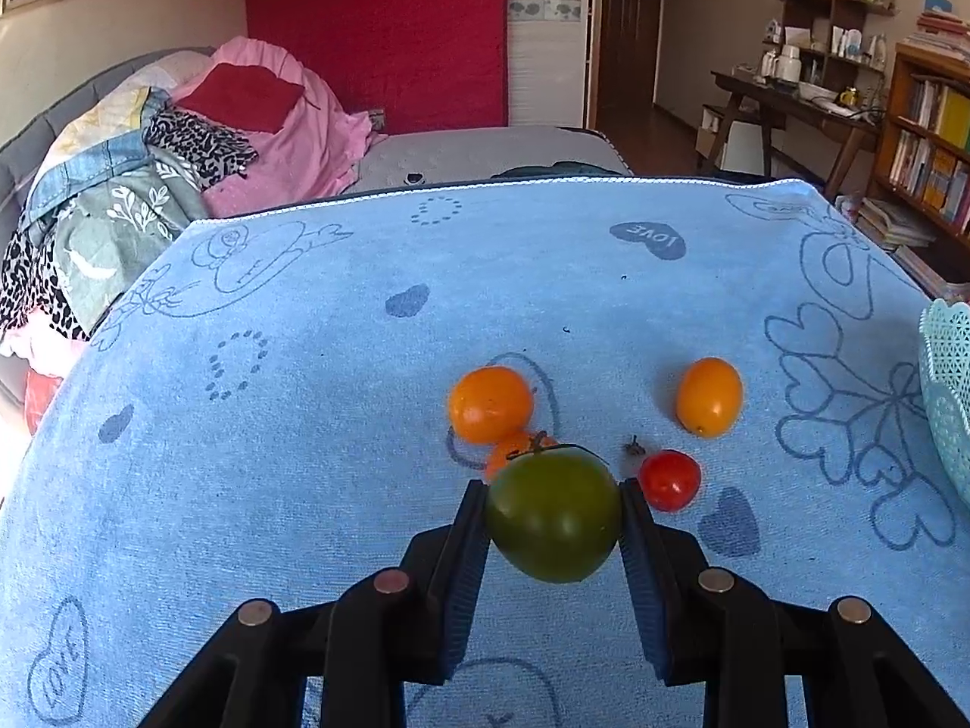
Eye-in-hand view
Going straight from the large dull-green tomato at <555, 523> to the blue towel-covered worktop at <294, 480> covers six inches.
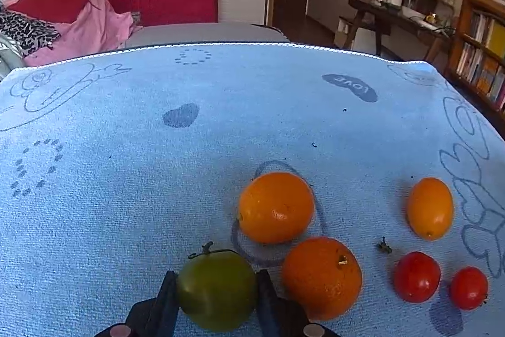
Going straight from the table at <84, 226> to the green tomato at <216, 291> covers four inches.
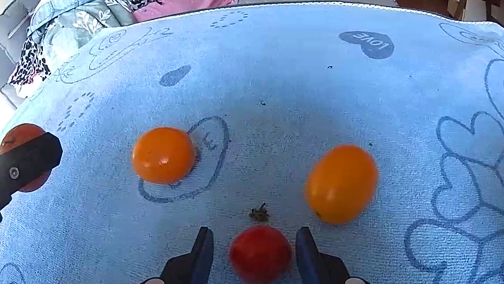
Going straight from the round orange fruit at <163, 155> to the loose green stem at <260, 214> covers three inches.
